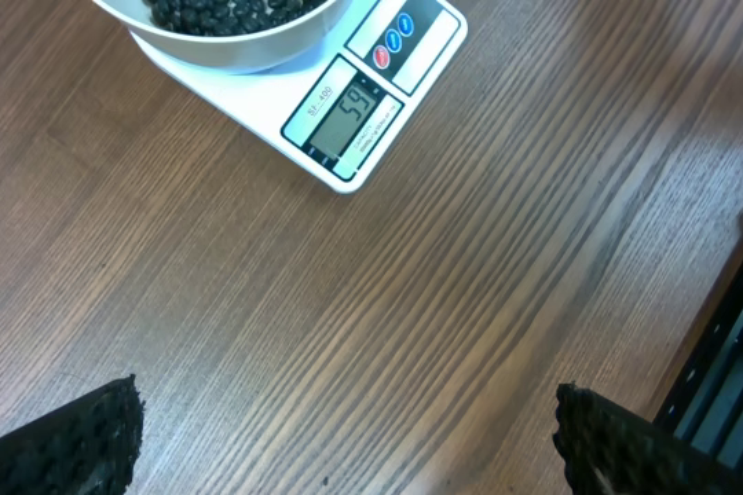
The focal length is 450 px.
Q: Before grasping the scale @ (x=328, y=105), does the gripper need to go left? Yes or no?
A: Yes.
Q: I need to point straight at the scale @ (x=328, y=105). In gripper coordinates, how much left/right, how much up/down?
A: Left: 20 mm; up: 29 mm.
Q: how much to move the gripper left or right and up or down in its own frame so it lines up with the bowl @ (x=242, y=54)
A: Left: 57 mm; up: 62 mm.
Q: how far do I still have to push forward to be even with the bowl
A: ~167 mm.
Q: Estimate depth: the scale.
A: ~286 mm.
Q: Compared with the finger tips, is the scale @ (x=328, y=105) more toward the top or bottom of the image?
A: Top.
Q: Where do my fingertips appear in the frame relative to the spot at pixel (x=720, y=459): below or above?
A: Above.
